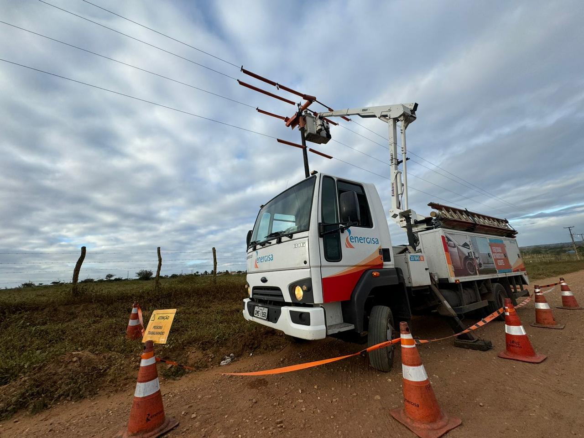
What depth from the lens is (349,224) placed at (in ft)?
10.9

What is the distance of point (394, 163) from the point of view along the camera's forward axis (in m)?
6.68

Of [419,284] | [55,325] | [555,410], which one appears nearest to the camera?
[555,410]

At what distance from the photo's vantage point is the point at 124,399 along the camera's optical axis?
10.8 ft

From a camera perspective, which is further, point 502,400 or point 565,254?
point 565,254

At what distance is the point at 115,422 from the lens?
8.96 feet

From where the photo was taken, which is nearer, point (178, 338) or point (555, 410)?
point (555, 410)

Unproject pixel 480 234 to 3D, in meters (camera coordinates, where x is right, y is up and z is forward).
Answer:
(4.39, -0.37, 5.92)

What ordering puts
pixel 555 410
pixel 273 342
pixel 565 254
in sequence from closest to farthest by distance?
pixel 555 410, pixel 273 342, pixel 565 254

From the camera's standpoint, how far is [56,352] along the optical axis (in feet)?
14.1

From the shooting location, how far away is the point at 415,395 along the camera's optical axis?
2.28 meters

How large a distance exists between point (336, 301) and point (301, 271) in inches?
23.1

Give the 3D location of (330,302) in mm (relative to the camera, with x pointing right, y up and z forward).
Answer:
(477, -1035, 3139)

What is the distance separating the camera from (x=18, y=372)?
12.1 ft

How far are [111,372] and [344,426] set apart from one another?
3550 millimetres

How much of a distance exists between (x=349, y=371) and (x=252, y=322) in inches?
117

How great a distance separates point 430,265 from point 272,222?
3.24m

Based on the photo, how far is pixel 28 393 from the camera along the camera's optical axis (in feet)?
10.5

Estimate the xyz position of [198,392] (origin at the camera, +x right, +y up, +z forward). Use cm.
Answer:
(-122, -226, 331)

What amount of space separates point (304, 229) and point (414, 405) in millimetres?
2065

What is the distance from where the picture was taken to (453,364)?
3.80m

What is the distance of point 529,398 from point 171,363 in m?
4.17

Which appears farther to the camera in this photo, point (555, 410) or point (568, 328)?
point (568, 328)
